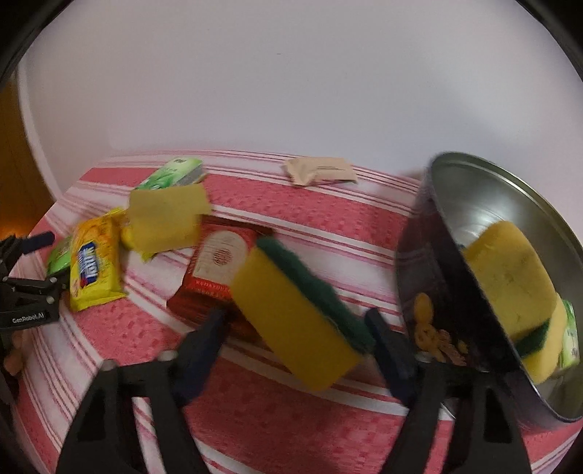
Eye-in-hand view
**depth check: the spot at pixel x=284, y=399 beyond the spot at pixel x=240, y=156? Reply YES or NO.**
NO

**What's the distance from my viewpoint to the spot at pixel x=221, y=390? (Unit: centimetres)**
~10.2 cm

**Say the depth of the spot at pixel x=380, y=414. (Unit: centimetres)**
~9.3 cm

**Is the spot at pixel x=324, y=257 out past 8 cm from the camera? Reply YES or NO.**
YES

